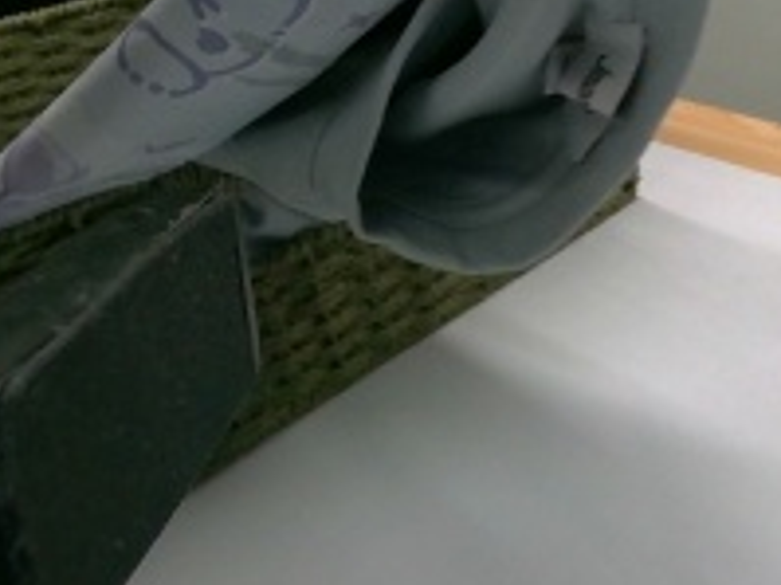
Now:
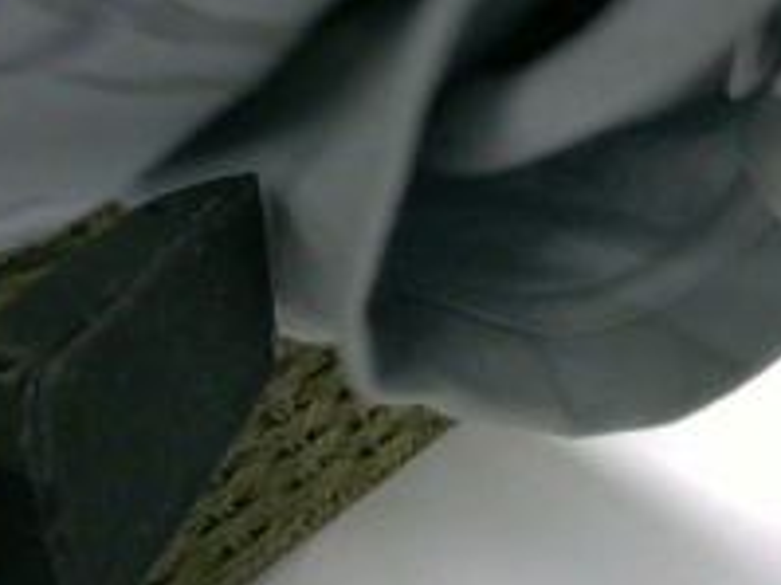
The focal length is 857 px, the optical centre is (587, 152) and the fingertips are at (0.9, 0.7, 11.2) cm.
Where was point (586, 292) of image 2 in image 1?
[479, 206]
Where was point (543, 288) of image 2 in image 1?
[456, 205]
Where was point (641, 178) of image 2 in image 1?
[512, 146]
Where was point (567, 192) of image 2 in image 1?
[471, 156]
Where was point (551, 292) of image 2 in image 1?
[460, 207]
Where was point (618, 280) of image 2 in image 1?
[496, 200]
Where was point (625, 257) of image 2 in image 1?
[501, 188]
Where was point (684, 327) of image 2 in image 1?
[528, 222]
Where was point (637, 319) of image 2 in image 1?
[505, 219]
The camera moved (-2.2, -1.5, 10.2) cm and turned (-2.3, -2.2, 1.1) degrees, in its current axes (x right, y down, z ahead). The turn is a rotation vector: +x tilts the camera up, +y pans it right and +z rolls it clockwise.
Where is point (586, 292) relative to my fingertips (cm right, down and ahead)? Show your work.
Same point in image 1: (479, 206)
Lens distortion: small
Without the rotation = (479, 206) rotated by (2.3, 2.2, -1.1) degrees = (513, 173)
Disparity in y = 173 - 292 = -119 px
Pixels from centre = 173 - 152 = 21 px
Depth = (focal length * move down - pixels from centre * move ahead) / disparity = (857 * (-1.5) - 21 * 10.2) / (-119) = (-1285.5 - 214.2) / (-119) = -1499.7 / (-119) = 12.6 cm
Right of the camera = (x - centre x) * depth / focal length = (586 - 587) * 12.6 / 857 = 0.0 cm
Down from the camera = (y - centre y) * depth / focal length = (292 - 152) * 12.6 / 857 = 2.1 cm
From the fingertips = (right, down, depth) - fingertips = (0.0, 2.1, 12.6) - (0.9, 0.7, 11.2) = (-0.9, 1.4, 1.4) cm
Would the fingertips close on that exact spot? maybe
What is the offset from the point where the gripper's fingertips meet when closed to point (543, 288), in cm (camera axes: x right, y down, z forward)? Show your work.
Same point in image 1: (456, 205)
Lens distortion: small
Without the rotation = (456, 205) rotated by (2.3, 2.2, -1.1) degrees = (490, 173)
Disparity in y = 173 - 288 = -115 px
Pixels from centre = 173 - 152 = 21 px
Depth = (focal length * move down - pixels from centre * move ahead) / disparity = (857 * (-1.5) - 21 * 10.2) / (-115) = (-1285.5 - 214.2) / (-115) = -1499.7 / (-115) = 13.0 cm
Right of the camera = (x - centre x) * depth / focal length = (543 - 587) * 13.0 / 857 = -0.7 cm
Down from the camera = (y - centre y) * depth / focal length = (288 - 152) * 13.0 / 857 = 2.1 cm
From the fingertips = (right, down, depth) - fingertips = (-0.7, 2.1, 13.0) - (0.9, 0.7, 11.2) = (-1.6, 1.4, 1.8) cm
Would the fingertips close on that exact spot? no
